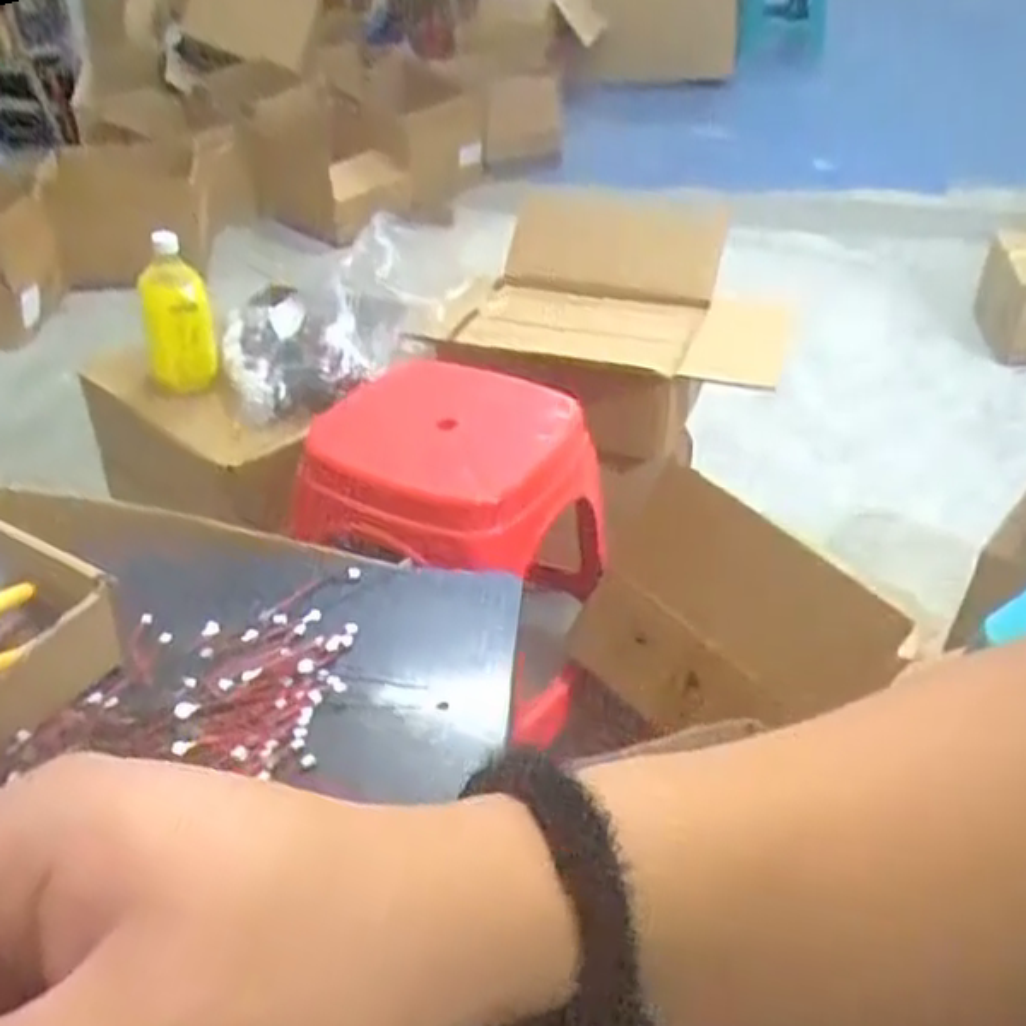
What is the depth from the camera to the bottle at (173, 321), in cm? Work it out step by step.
Opposite edges: (163, 228), (188, 394)
Actual size parallel to the image plane ≈ 21.0 cm
Apparent size = √((188 - 163)² + (394 - 228)²) = 168 px
Focal length ≈ 1070 px
Distance = focal length × actual size / apparent size = 1070 × 21.0 / 168 = 133.8 cm
